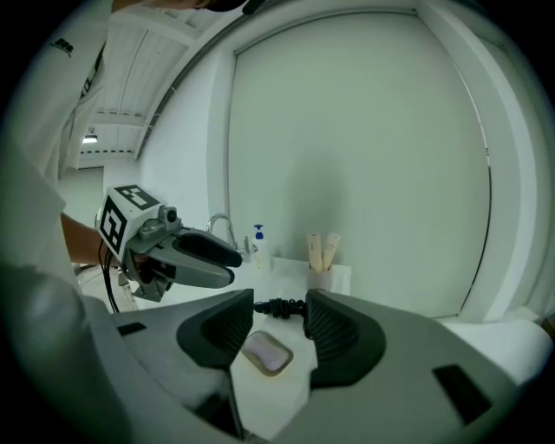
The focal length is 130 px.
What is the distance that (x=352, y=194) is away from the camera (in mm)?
543

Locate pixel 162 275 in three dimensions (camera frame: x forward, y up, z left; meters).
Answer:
(0.121, -0.063, 0.140)

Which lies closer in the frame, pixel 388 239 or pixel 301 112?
pixel 388 239

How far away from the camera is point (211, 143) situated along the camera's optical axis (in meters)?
0.728

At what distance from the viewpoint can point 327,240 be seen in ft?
1.448

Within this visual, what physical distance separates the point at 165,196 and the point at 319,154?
1.652 metres

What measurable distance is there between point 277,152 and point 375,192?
533 millimetres

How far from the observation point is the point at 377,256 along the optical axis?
1.737 feet

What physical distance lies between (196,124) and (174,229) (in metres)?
1.047

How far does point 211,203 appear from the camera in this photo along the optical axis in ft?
2.569

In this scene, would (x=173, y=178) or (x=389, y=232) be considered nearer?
(x=389, y=232)

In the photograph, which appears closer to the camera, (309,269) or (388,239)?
(309,269)

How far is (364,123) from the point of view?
1.482 ft

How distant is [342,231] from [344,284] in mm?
268

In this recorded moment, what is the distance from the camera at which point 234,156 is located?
2.681 feet

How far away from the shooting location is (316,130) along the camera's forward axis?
1.833ft

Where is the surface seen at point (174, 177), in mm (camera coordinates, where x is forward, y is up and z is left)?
(1016, 432, 987)
